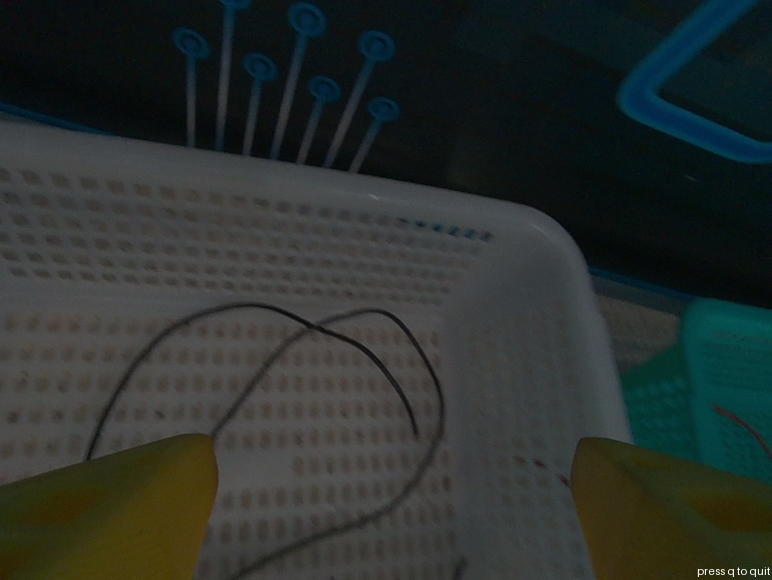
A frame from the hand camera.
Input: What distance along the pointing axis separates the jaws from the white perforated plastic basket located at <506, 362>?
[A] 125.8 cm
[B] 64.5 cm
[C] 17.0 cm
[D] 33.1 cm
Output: C
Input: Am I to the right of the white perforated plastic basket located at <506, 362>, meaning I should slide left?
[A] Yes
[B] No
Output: B
